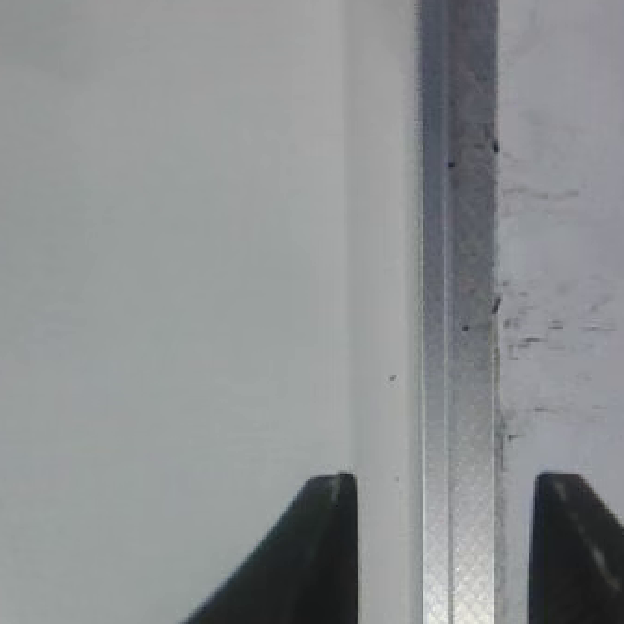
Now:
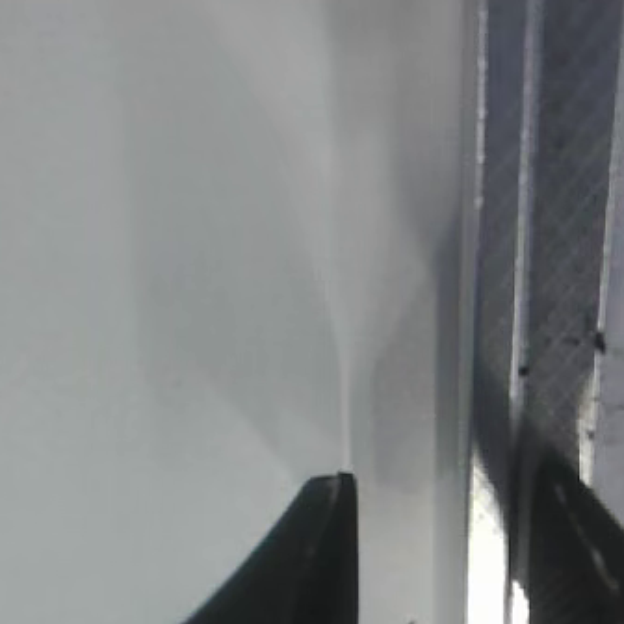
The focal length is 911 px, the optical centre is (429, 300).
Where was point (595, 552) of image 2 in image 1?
on the gripper
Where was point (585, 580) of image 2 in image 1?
on the gripper
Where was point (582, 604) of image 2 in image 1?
on the gripper
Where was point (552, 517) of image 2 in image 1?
on the gripper
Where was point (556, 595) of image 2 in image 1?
on the gripper
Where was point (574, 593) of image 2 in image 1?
on the gripper
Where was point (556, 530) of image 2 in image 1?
on the gripper
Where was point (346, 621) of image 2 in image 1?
on the gripper
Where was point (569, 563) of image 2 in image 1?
on the gripper
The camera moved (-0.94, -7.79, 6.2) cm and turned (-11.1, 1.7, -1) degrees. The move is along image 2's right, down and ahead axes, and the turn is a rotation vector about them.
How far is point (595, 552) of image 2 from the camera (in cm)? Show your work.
Match in image 1: it moves with the camera, so can't triangulate
Estimated depth ≈ 9.4 cm
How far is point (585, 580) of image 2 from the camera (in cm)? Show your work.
Match in image 1: it moves with the camera, so can't triangulate
Estimated depth ≈ 9.0 cm
